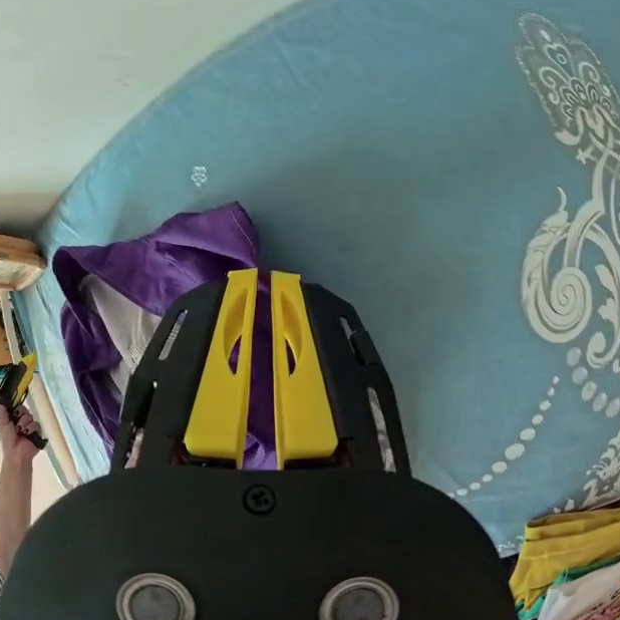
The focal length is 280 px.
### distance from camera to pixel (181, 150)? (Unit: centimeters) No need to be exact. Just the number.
27

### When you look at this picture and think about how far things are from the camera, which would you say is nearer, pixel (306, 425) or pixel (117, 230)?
pixel (306, 425)

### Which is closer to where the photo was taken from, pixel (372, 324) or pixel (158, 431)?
pixel (158, 431)

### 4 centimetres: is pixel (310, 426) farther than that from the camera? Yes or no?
Yes

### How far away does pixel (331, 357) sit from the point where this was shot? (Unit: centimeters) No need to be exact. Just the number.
9

